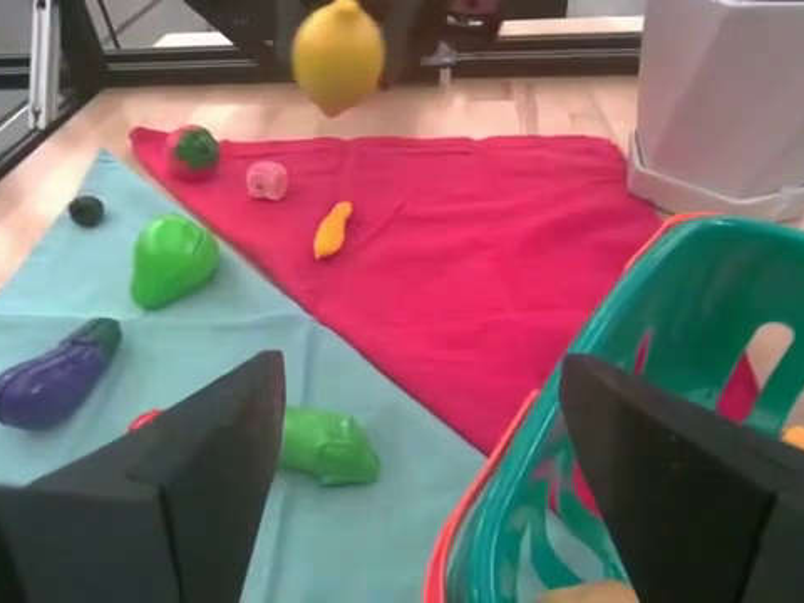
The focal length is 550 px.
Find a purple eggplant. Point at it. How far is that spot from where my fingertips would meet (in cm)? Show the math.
Where the fingertips would meet: pixel (421, 394), depth: about 10.9 cm
Purple eggplant: pixel (37, 394), depth: about 26.5 cm
Forward = object depth - fingertip depth = 26.5 - 10.9 = 15.6 cm
Right of the fingertips: about -17.2 cm
Down from the fingertips: about 2.7 cm
Straight-line distance = sqrt(forward^2 + right^2 + down^2) = sqrt(15.6^2 + (-17.2)^2 + 2.7^2) = 23.4 cm
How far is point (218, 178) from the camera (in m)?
0.46
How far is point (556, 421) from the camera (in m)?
0.16
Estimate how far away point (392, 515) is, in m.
0.23
